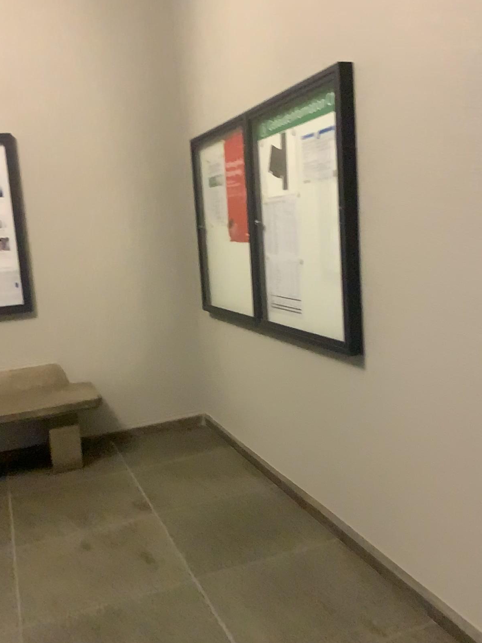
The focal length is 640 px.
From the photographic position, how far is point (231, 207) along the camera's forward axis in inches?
145

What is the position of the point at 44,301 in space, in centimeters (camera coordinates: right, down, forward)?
(-130, -13, 422)

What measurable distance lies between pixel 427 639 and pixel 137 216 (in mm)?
3127

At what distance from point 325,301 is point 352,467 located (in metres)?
0.74

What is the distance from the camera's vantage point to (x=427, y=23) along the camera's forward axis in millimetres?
2000

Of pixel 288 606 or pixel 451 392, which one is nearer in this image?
pixel 451 392

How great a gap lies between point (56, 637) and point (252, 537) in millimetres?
971

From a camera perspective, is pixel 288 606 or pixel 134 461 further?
pixel 134 461

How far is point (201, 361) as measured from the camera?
4.68 m

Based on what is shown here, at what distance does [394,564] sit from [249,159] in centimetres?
208

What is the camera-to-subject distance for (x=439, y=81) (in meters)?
1.98

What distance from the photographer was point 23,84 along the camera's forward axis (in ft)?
13.2

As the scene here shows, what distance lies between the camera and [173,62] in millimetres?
4340

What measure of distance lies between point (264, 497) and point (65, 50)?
9.92 ft

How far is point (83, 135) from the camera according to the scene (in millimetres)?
4192

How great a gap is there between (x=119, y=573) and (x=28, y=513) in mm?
903

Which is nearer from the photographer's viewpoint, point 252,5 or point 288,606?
point 288,606

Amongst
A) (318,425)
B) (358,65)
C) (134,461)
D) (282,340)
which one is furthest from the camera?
(134,461)

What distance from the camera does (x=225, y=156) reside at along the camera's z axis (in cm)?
377

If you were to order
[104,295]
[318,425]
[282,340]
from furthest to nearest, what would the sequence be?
[104,295] → [282,340] → [318,425]

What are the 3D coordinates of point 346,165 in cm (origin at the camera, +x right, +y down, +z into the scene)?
(40, -59, 244)

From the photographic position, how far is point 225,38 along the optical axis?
142 inches

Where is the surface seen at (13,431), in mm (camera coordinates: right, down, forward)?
(-1378, 667, 3901)
